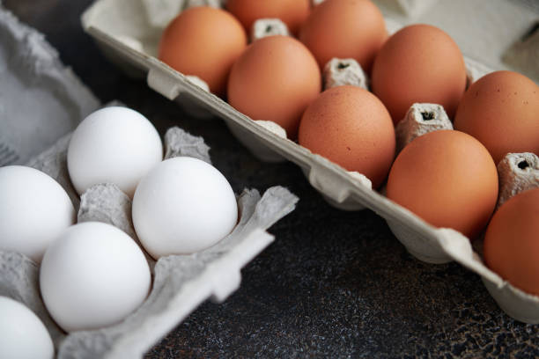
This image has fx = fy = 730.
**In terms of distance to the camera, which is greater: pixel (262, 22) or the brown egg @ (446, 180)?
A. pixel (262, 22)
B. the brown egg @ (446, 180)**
A

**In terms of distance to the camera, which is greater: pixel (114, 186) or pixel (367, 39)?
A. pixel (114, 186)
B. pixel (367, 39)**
B

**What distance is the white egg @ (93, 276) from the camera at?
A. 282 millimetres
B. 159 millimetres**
A

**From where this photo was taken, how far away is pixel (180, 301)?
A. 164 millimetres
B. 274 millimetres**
B

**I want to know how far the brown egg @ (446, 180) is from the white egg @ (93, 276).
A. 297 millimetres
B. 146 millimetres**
B

